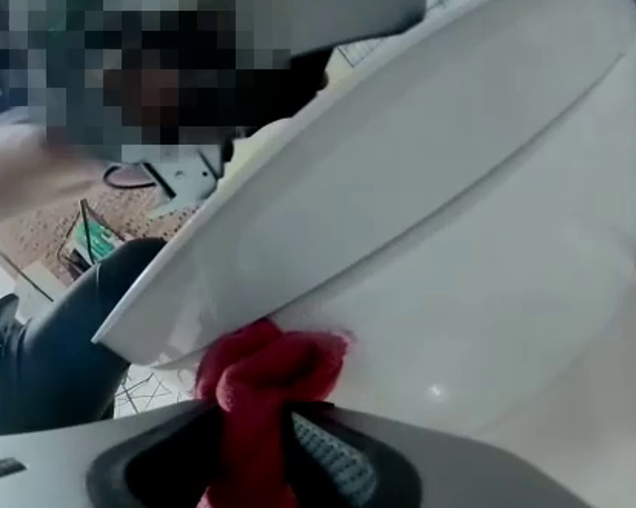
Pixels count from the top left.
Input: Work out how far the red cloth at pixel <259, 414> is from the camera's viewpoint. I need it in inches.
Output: Approximately 3.4 in.
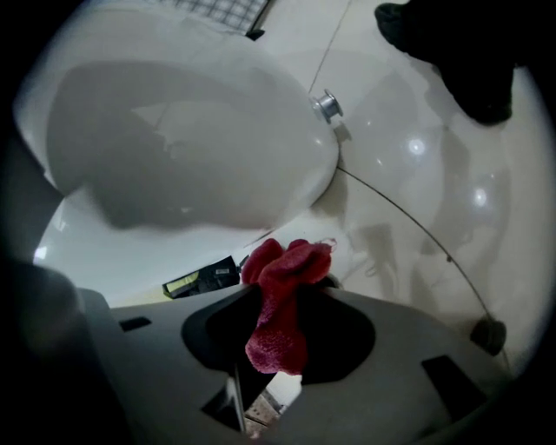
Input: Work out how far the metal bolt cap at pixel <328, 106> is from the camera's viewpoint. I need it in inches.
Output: Approximately 5.4 in.
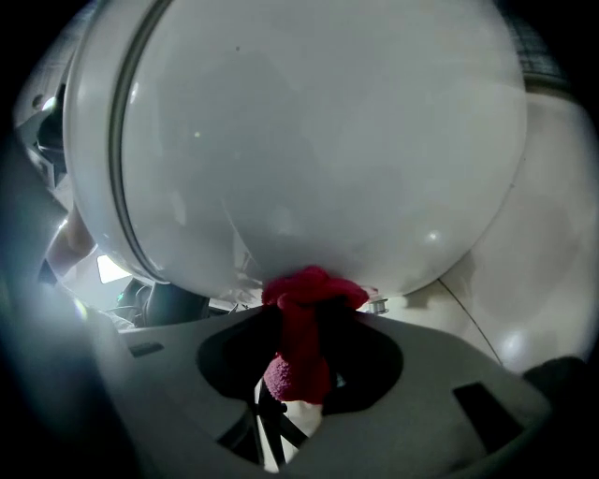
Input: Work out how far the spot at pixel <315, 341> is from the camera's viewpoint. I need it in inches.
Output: Approximately 3.8 in.
